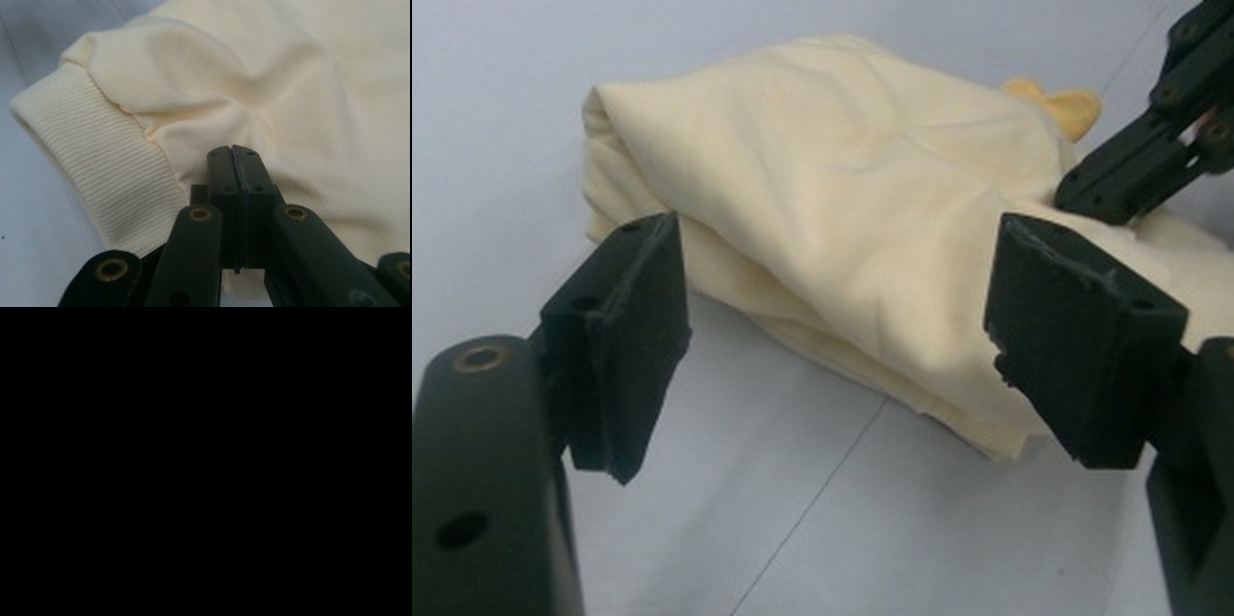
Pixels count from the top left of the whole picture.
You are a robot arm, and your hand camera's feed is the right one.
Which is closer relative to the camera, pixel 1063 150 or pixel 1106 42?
pixel 1063 150

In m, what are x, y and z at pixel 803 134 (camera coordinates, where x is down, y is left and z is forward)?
(-0.056, 0.006, 0.178)

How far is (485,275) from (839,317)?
0.130 m

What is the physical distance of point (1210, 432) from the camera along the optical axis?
0.067 meters

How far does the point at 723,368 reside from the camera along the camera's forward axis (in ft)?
0.635

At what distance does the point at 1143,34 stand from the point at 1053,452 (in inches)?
12.10

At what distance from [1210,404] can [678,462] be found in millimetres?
145

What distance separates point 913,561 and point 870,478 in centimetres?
2.8

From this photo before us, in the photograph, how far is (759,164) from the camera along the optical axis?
16.5cm

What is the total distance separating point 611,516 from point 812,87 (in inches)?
6.04

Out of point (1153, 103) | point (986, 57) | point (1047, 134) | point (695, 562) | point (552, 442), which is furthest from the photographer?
point (986, 57)

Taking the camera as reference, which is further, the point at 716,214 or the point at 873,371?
the point at 873,371

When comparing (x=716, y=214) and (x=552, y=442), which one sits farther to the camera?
(x=716, y=214)

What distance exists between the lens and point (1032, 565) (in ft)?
0.589

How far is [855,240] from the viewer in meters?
0.158

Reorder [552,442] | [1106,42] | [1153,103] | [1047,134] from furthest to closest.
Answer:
[1106,42] > [1047,134] > [1153,103] > [552,442]

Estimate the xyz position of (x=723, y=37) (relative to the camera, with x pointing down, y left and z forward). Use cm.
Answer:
(-13.9, 5.1, 28.2)

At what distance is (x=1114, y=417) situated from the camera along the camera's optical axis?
0.084m

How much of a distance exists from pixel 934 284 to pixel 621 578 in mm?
120

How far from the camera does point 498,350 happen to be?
74mm

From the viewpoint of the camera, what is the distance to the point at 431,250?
0.631 ft

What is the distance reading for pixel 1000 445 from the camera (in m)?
0.191

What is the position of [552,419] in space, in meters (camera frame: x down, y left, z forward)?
(0.014, 0.035, 0.069)
